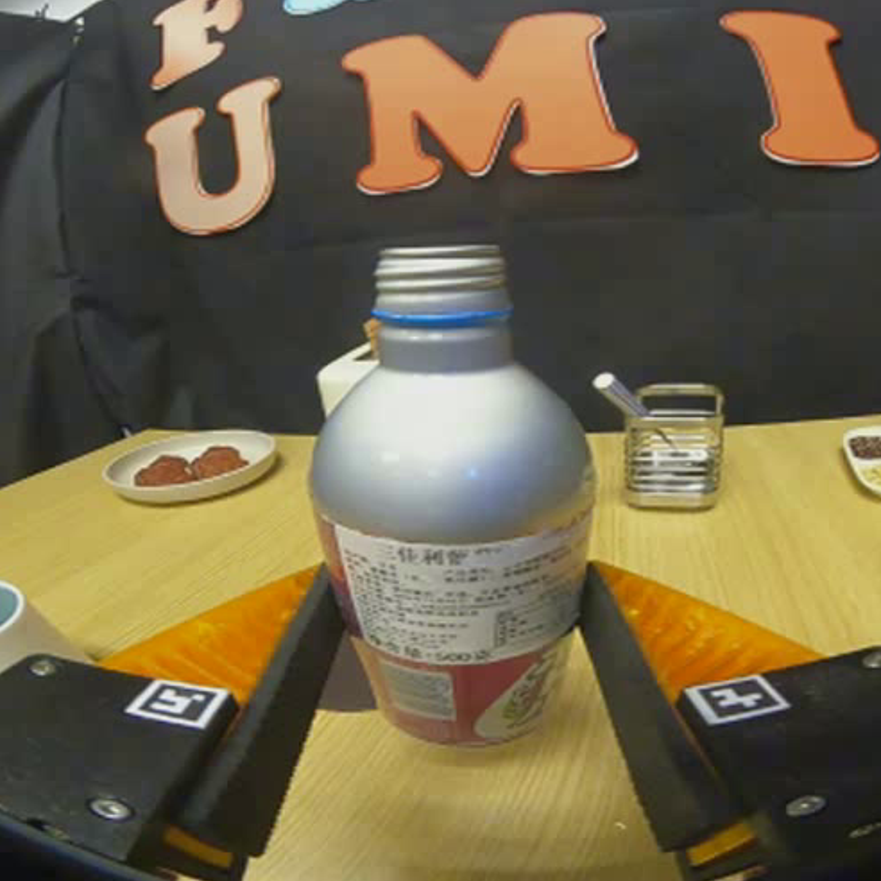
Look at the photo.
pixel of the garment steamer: garment steamer not visible
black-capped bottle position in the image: black-capped bottle not visible
